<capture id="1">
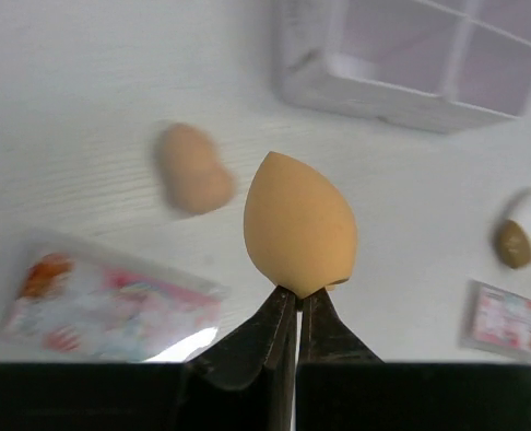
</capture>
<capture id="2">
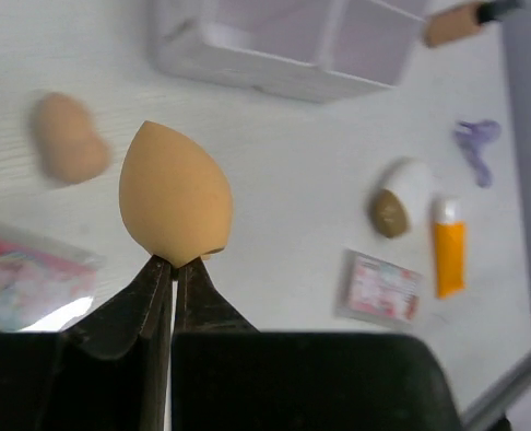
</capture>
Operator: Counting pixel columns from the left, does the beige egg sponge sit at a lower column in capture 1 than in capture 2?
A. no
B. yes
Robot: A.
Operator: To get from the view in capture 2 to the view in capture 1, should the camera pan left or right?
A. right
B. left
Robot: B.
